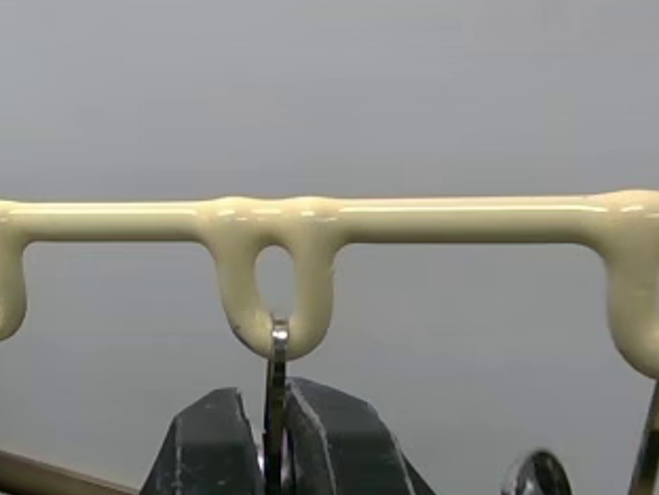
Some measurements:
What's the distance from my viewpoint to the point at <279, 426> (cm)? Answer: Roughly 9.9 centimeters.
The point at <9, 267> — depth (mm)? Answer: Around 125 millimeters.
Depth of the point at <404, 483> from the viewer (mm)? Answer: Somewhere near 77 millimeters.
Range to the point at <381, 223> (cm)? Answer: 10.8 centimeters from the camera.
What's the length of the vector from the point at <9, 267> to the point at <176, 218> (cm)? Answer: Around 3.3 centimeters, point to point.
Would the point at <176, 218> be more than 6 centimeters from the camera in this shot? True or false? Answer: true
